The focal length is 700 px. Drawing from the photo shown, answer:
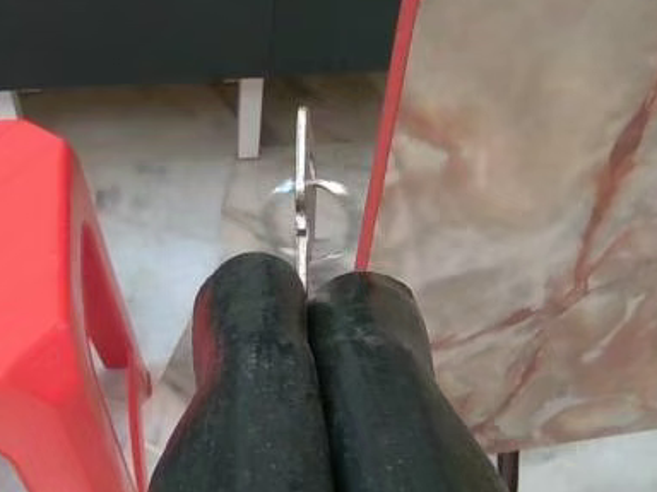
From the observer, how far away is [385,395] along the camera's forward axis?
0.067 metres

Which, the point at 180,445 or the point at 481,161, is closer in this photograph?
the point at 180,445

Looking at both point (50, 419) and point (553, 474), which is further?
point (553, 474)

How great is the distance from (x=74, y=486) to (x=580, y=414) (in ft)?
1.436

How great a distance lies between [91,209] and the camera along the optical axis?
62.2 centimetres

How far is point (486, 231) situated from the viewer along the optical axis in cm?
44.2

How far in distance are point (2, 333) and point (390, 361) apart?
0.412 m

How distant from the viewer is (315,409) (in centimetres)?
6.7

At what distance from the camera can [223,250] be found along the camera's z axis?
113.1cm

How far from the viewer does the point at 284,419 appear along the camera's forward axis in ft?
0.206

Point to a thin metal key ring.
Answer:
(307, 193)

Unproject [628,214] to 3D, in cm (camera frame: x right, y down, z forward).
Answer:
(18.8, -1.9, 46.3)

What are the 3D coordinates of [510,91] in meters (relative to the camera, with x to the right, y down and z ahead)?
(0.092, -0.079, 0.373)

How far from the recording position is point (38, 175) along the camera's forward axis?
21.28 inches

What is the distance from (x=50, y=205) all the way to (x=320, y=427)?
499mm

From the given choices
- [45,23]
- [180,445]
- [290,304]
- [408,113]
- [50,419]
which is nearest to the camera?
[180,445]

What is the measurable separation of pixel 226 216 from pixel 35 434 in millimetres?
771

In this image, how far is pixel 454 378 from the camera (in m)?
0.547
